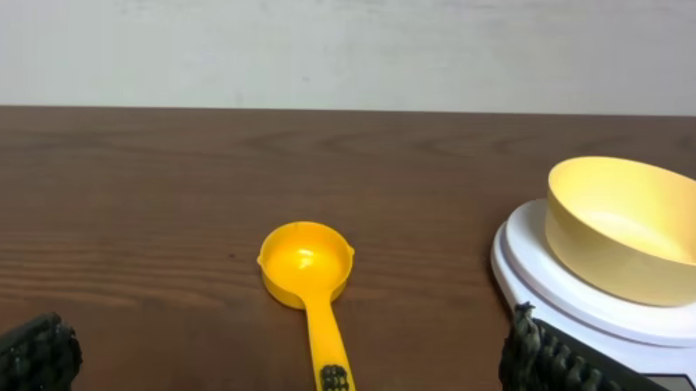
What left-right shift would put the TCP in line with the pale yellow bowl located at column 639, row 228? Tell me briefly.

Looks like 25.2 cm to the right.

how far in front of the tool tip is the pale yellow bowl located at column 639, row 228, along the approach
Tell me briefly.

I'd say 20.8 cm.

How deep is the white scale located at column 538, row 280 relative to the fingertips, in the gripper's pointing direction? Tell me briefly.

Approx. 16.4 cm.

With respect to the gripper, is the white scale located at column 538, row 280 located on the left or on the right? Tell me briefly.

For the white scale located at column 538, row 280, it's right.

Lateral shift needed to align the end effector with the yellow long-handled scoop located at column 312, row 287? Tell me briefly.

Estimate: 1.4 cm to the right.

